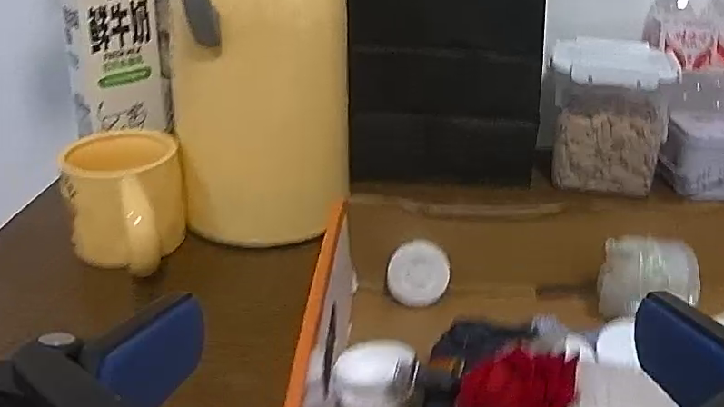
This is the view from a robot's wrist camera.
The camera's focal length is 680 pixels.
In this photo, the way the yellow jug must go, left or right, to reach the white round lid is right.
In the photo, the yellow jug appears, relative to the white jar, more to the left.
Sliding the yellow jug over to the white jar would move it in the image in this vertical direction: down.
In image terms, the vertical direction the white jar must move to reach the white round lid is up.
